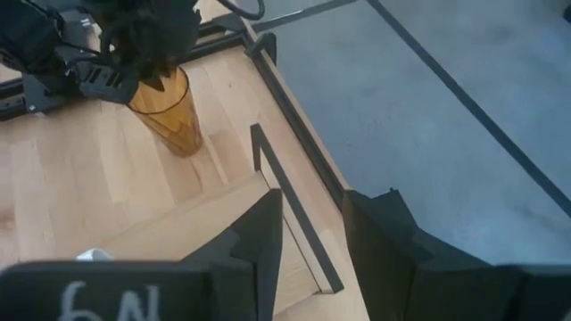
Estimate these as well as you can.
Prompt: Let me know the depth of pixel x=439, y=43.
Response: 1.872 metres

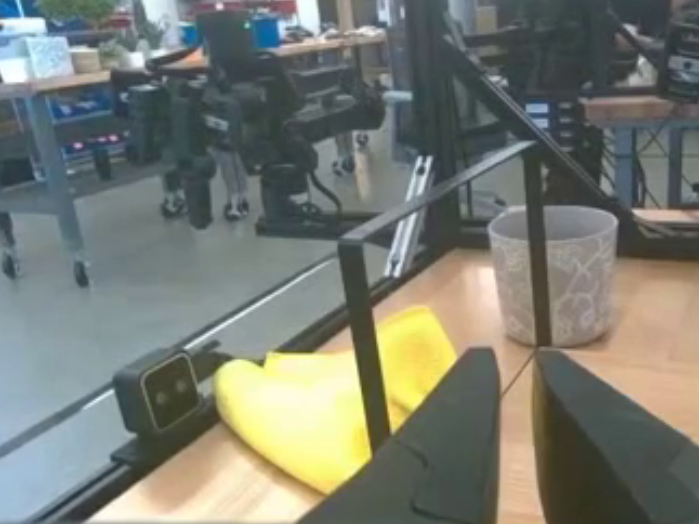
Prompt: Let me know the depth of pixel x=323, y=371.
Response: 0.503 metres

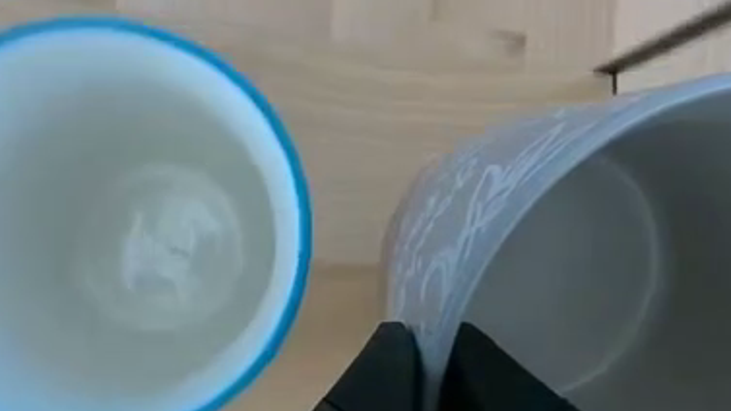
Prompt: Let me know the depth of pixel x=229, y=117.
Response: 0.140 metres

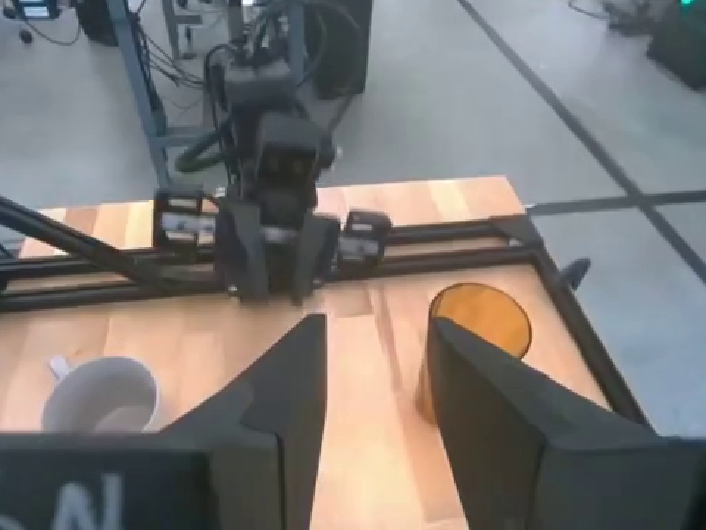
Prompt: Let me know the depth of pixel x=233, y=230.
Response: 0.346 metres

